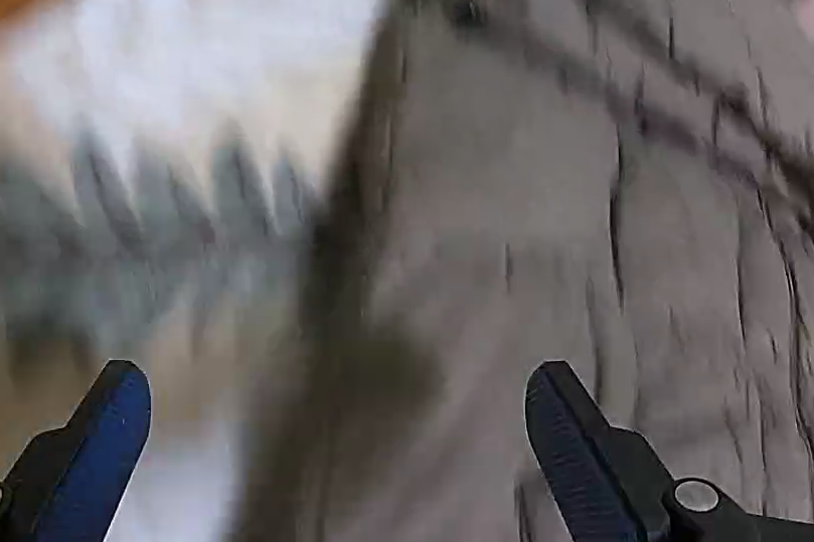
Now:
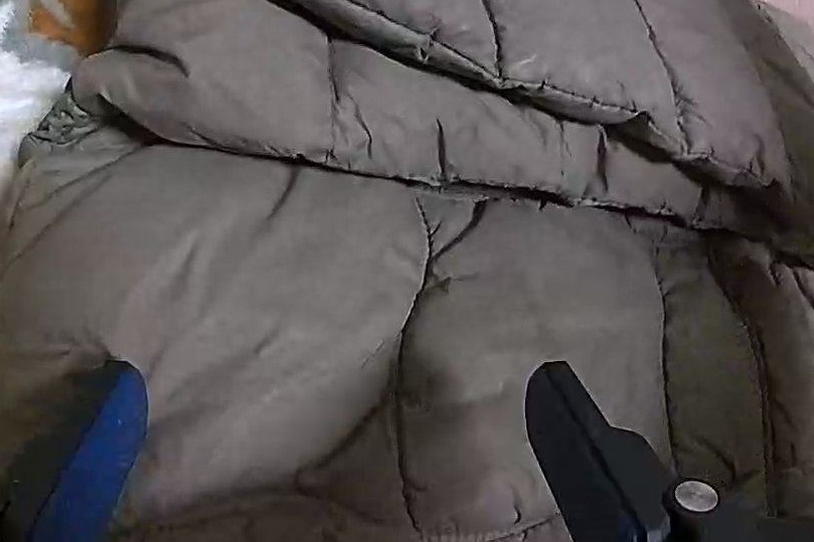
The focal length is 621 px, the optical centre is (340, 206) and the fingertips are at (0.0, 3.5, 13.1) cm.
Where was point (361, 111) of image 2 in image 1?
[606, 44]
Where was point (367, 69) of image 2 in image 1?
[606, 22]
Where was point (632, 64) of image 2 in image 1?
[738, 61]
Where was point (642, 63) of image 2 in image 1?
[744, 63]
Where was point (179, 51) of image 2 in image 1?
out of view
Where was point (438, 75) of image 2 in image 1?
[638, 38]
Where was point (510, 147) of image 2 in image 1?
[673, 91]
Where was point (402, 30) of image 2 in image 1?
[630, 4]
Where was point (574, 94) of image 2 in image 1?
[707, 67]
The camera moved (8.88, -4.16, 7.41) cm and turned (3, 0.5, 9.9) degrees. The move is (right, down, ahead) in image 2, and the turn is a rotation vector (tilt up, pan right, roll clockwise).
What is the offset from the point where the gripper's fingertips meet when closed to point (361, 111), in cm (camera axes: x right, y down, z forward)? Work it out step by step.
Same point in image 1: (606, 44)
Lens distortion: too large to triangulate
Depth by eye ≈ 16.0 cm
Right of the camera = (x - centre x) * depth / focal length = (361 - 340) * 16.0 / 621 = 0.5 cm
Down from the camera = (y - centre y) * depth / focal length = (111 - 206) * 16.0 / 621 = -2.4 cm
Offset = (right, down, depth) - fingertips = (0.5, -2.4, 16.0) - (0.0, 3.5, 13.1) = (0.5, -5.9, 2.9) cm
If I closed now, would that point be between the fingertips? no
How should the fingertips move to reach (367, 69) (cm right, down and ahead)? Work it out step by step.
Same point in image 1: (606, 22)
Lens distortion: too large to triangulate
Depth by eye ≈ 16.2 cm
Right of the camera = (x - centre x) * depth / focal length = (367 - 340) * 16.2 / 621 = 0.7 cm
Down from the camera = (y - centre y) * depth / focal length = (69 - 206) * 16.2 / 621 = -3.6 cm
Offset = (right, down, depth) - fingertips = (0.7, -3.6, 16.2) - (0.0, 3.5, 13.1) = (0.7, -7.1, 3.1) cm
If I closed now, would that point be between the fingertips? no
